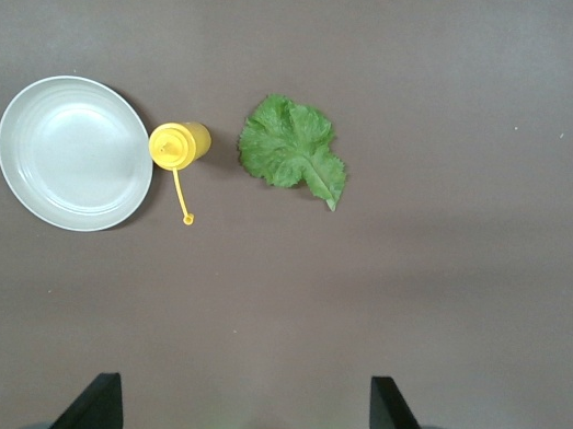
The z-distance from the camera to the beige plate at 76,153 is 55.7 cm.
The estimated depth of the point at 171,65 from the camera is 54.1 cm.
Along the viewing axis, the point at 387,292 lies beyond the point at 343,10 by 9.0 cm.
The straight-line distance between the beige plate at 76,153 and the point at 14,238 is 15.8 cm.
The z-distance from the camera to the point at 14,238 is 58.6 cm.
The z-distance from the camera to the point at 318,421 is 67.3 cm.
Between the point at 130,361 and the point at 467,13, the more distant from the lens is the point at 130,361.
